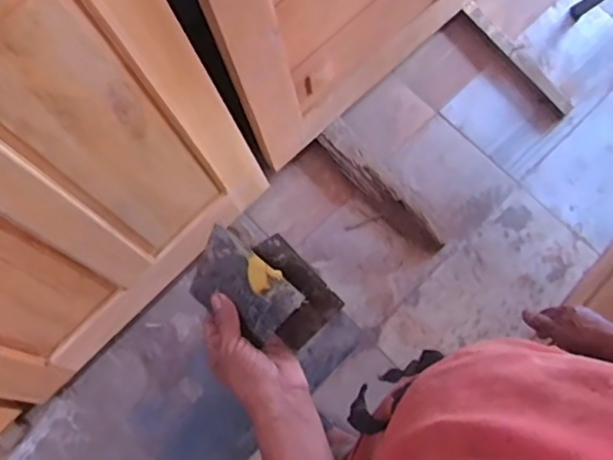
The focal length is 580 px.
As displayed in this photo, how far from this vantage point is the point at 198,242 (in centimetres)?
153.5

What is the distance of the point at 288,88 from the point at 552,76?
2.907 ft

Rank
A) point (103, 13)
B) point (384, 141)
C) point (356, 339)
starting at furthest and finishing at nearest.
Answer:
point (384, 141)
point (356, 339)
point (103, 13)

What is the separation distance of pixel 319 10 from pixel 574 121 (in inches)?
35.02

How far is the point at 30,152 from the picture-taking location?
993mm

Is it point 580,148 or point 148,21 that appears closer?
point 148,21

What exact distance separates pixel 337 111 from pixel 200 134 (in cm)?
50.6

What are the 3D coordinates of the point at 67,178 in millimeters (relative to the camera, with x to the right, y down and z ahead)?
(-447, -96, 1091)

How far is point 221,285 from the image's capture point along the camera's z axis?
0.623 meters

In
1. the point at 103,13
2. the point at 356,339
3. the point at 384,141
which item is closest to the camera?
the point at 103,13

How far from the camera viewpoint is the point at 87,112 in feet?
3.391

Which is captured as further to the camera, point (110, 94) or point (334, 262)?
point (334, 262)

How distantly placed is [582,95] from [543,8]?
0.307 meters

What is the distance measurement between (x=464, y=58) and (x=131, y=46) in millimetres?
1104

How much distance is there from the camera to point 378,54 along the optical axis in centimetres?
166.3

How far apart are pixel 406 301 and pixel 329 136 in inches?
19.99

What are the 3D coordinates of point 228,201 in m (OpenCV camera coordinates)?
(-0.206, -0.074, 1.547)

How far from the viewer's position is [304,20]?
1263 mm

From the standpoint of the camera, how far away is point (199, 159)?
1.353 meters

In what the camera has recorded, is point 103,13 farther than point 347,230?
No

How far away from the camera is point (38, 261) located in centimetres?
118.5

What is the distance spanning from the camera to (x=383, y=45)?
1.651 meters

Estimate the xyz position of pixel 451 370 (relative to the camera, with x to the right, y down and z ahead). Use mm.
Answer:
(130, 126, 523)
